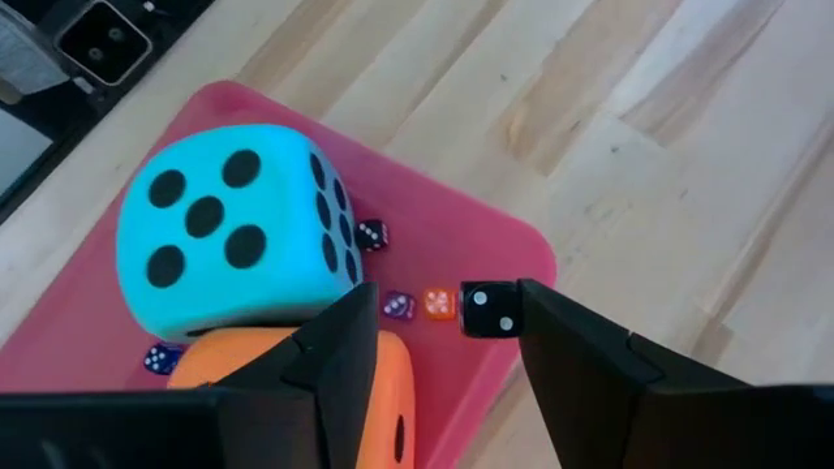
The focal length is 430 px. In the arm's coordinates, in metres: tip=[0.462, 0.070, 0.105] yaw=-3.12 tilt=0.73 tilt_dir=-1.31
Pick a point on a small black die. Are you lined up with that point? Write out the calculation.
Small black die: at (490, 298)
Going straight down, the gripper lands at: (455, 305)
Error right in the image ≈ 0.009 m
Error up in the image ≈ 0.000 m
Image right, in the arm's axes = (cos(yaw), sin(yaw)) = (cos(-3.12), sin(-3.12)) = (-1.000, -0.022)
Image up, in the arm's axes = (-sin(yaw), cos(yaw)) = (0.022, -1.000)
Move = error right × image right + error up × image up = 0.009 × (-1.000, -0.022) + 0.000 × (0.022, -1.000) = (-0.009, 0.000) m
Goal = tip + move = (0.462, 0.070) + (-0.009, 0.000) = (0.453, 0.070) m
Length of the move = √((-0.009)² + 0.000²) = 0.009 m
Lined up (within 0.02 m)? 0.009 < 0.02, so yes
